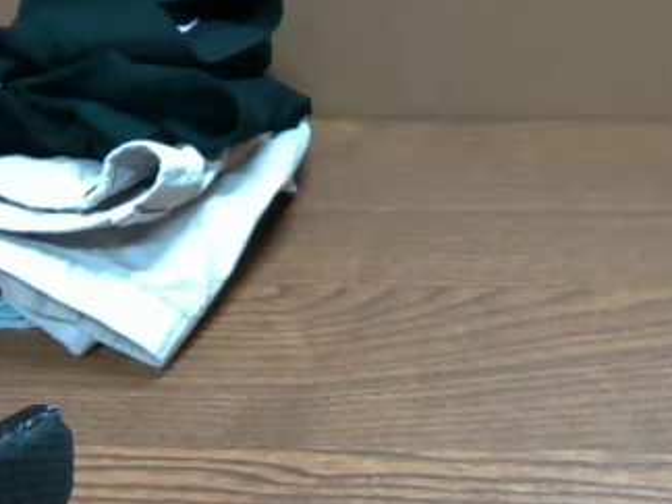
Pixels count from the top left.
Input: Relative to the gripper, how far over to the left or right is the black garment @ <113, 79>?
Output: 15.2 cm to the left.
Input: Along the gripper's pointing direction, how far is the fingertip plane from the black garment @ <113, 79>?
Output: 27.9 cm.
